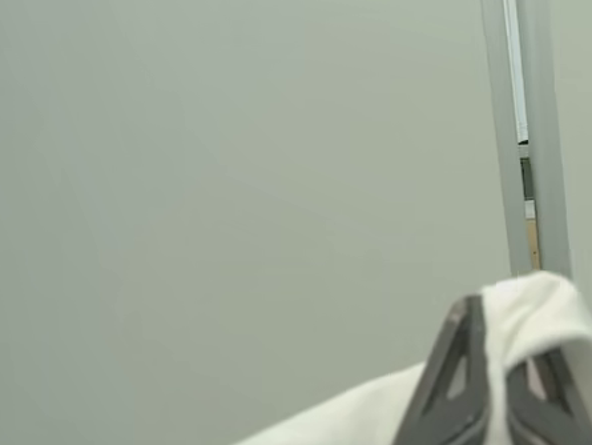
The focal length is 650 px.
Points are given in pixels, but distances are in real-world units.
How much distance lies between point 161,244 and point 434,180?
0.30m

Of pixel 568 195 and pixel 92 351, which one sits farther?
pixel 568 195

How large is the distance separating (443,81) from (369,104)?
0.09 meters

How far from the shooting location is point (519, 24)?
77.1cm

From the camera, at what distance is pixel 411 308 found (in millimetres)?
732

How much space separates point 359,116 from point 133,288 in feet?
0.95

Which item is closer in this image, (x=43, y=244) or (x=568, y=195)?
(x=43, y=244)

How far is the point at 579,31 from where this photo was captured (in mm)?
776

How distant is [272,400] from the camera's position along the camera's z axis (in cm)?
70.4

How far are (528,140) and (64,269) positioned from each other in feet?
1.71

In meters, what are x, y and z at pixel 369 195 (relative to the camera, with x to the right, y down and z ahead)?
(0.081, -0.031, 0.729)

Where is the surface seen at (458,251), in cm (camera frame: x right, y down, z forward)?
(18.7, 3.2, 74.5)

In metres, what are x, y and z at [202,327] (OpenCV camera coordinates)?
(-0.090, 0.106, 0.695)

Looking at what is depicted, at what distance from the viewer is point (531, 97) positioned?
765mm

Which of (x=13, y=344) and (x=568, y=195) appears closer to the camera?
(x=13, y=344)

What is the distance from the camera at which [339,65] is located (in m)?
0.73

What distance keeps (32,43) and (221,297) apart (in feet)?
0.93

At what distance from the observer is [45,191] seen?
67.5cm

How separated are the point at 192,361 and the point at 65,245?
0.16 metres

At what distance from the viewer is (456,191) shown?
74.7cm

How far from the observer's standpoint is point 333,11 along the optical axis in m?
0.73
